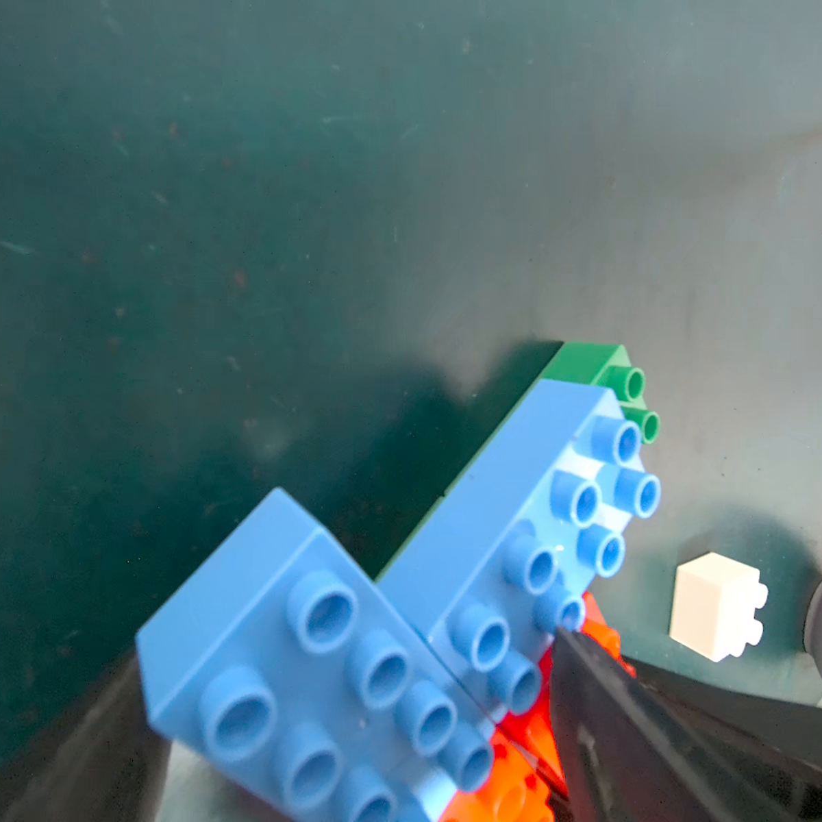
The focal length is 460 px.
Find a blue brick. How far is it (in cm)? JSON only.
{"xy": [491, 575], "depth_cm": 8.8}
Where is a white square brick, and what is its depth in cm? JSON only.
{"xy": [719, 594], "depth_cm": 18.9}
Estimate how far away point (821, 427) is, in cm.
27.6
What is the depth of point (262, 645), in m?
0.065
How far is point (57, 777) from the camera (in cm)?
6.4
